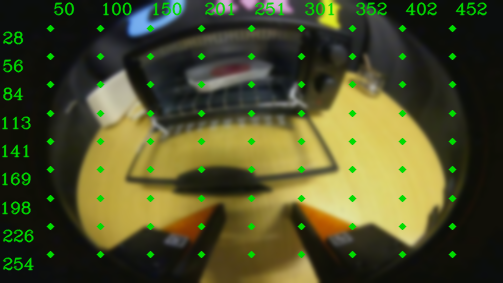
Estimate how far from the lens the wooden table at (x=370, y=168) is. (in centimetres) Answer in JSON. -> {"result_cm": 17}
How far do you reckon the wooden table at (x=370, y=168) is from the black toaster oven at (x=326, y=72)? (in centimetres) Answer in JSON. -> {"result_cm": 19}
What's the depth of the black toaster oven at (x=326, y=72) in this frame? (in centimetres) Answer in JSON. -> {"result_cm": 17}
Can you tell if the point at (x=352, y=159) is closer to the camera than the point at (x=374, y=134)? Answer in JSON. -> {"result": true}
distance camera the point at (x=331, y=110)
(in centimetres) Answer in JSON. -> {"result_cm": 28}
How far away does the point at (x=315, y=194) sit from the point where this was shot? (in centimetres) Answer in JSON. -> {"result_cm": 16}
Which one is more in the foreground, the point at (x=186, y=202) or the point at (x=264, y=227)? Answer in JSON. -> {"result": "point at (x=264, y=227)"}
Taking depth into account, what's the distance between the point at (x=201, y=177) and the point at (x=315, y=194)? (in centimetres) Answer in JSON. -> {"result_cm": 14}
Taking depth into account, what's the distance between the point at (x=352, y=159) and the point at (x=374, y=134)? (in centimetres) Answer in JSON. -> {"result_cm": 12}
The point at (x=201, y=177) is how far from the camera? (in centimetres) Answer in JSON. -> {"result_cm": 14}
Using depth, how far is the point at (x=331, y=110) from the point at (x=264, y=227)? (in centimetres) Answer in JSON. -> {"result_cm": 29}
